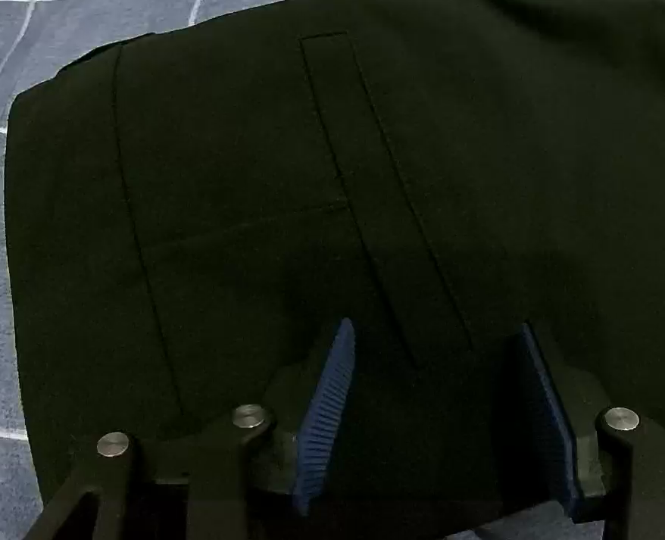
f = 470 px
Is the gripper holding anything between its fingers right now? No, its fingers are open and don't appear to grip anything.
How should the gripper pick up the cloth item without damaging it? Pinch a fold gently and lift slowly.
What distance is the point at column 204, row 6 from the camera at in metres? Return JSON. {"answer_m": 0.208}
Work out how far the black pants at column 430, row 165 is from the camera's viewpoint. (in metres) Return JSON. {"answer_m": 0.134}
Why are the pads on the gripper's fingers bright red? They aren't red; they're blue.
